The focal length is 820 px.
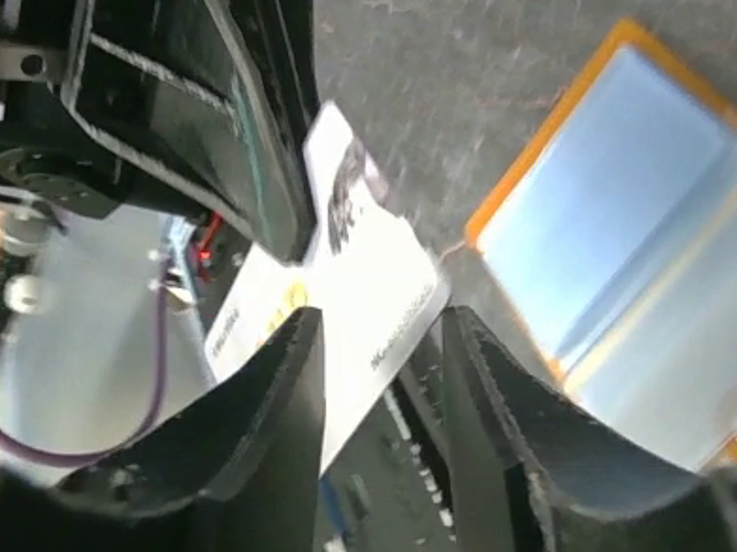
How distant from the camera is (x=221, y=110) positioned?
0.189m

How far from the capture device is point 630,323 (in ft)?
0.827

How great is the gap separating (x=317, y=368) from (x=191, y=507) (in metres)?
0.064

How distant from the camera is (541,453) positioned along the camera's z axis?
0.080m

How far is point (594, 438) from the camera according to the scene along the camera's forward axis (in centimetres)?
8.5

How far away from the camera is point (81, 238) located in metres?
0.766

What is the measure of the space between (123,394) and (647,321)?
1.505 ft

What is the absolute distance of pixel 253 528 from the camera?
72 mm

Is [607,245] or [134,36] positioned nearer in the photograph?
[134,36]

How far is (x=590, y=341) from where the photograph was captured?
264mm

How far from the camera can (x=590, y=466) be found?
0.251ft

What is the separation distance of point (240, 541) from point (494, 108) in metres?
0.290

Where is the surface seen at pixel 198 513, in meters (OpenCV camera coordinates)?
(-0.011, 0.016, 0.055)

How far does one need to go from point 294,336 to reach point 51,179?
355 millimetres

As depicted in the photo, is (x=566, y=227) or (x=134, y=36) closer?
(x=134, y=36)

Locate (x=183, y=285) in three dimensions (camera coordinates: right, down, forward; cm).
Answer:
(-12.3, 0.6, 55.0)

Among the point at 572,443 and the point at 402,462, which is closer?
the point at 572,443

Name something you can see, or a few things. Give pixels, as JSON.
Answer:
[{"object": "printed card", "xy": [359, 266]}]
